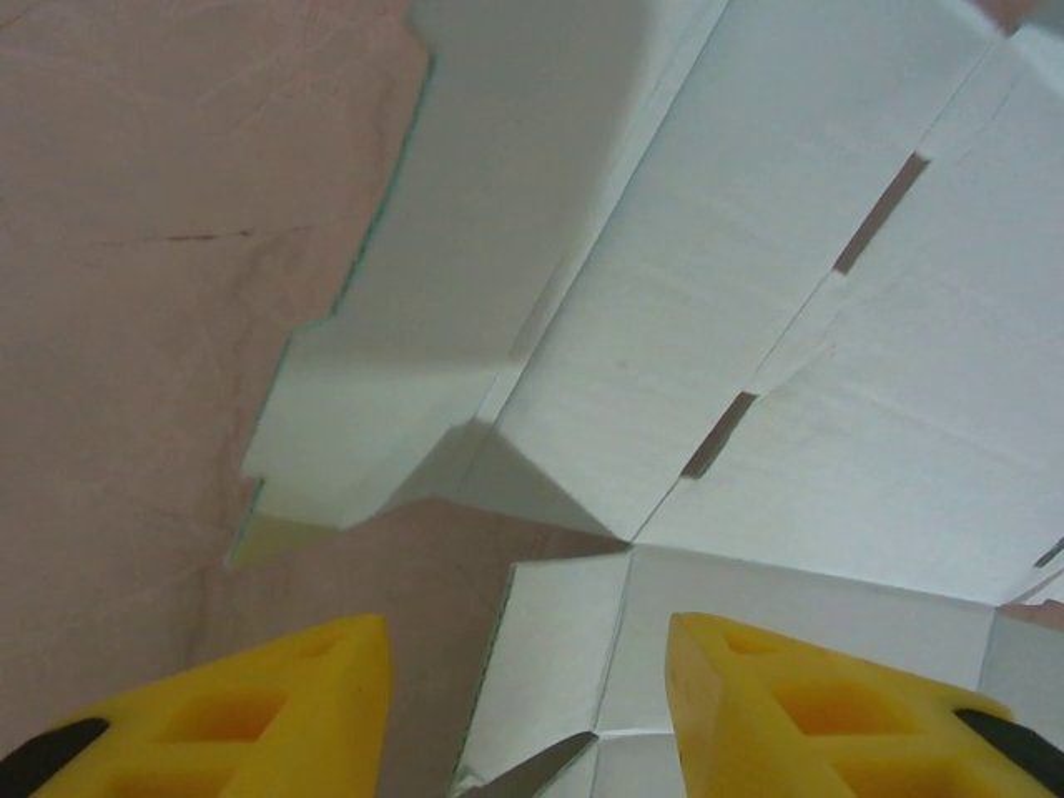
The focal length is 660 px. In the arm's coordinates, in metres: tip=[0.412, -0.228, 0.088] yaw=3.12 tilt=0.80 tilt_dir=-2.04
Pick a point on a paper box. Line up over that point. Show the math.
Paper box: at (707, 295)
Where the gripper would land: (480, 635)
Error right in the picture ≈ 0.025 m
Error up in the picture ≈ 0.054 m
Picture right, in the arm's axes = (cos(yaw), sin(yaw)) = (cos(3.12), sin(3.12)) = (-1.000, 0.022)
Picture up, in the arm's axes = (-sin(yaw), cos(yaw)) = (-0.022, -1.000)
Move = error right * picture right + error up * picture up = 0.025 * (-1.000, 0.022) + 0.054 * (-0.022, -1.000) = (-0.026, -0.053) m
New position = tip + move = (0.412, -0.228) + (-0.026, -0.053) = (0.386, -0.281) m
Distance to move = sqrt((-0.026)^2 + (-0.053)^2) = 0.059 m
Lined up already (within 0.02 m)? 0.059 >= 0.02, so no
